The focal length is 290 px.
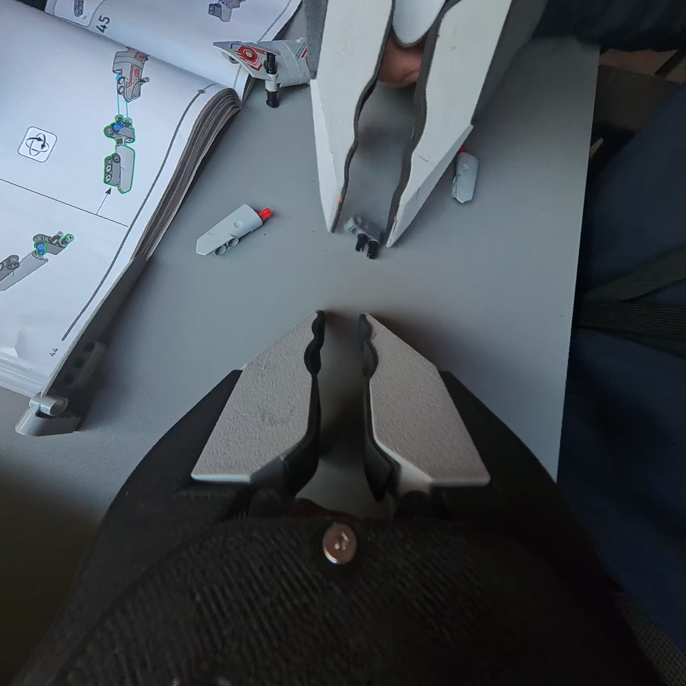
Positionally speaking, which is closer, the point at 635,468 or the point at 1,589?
the point at 1,589

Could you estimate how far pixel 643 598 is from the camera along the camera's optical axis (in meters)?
0.150

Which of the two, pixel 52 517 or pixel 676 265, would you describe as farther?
pixel 676 265

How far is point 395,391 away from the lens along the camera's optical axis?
87 mm

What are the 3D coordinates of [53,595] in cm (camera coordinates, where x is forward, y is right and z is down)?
(11.4, -11.4, 10.0)

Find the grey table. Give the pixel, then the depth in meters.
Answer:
[260, 315], 0.151 meters

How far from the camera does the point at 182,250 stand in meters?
0.155

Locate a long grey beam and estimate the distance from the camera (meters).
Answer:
(55, 401), 0.110 meters

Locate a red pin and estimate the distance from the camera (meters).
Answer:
(266, 214), 0.160 meters

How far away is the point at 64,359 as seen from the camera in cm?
11.7

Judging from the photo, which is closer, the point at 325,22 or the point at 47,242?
the point at 325,22

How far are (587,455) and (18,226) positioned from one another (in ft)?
1.080

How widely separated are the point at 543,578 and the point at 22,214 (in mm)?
238

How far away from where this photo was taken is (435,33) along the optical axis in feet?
0.378

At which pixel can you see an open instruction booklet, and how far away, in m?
[73, 185], 0.146 m

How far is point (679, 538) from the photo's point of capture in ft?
0.426

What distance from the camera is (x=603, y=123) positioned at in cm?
32.9

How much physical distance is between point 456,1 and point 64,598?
0.917 ft

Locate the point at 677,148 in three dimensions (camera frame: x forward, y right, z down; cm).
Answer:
(16.5, 19.2, -11.2)

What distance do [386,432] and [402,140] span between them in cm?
19.8

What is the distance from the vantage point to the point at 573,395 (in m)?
0.178
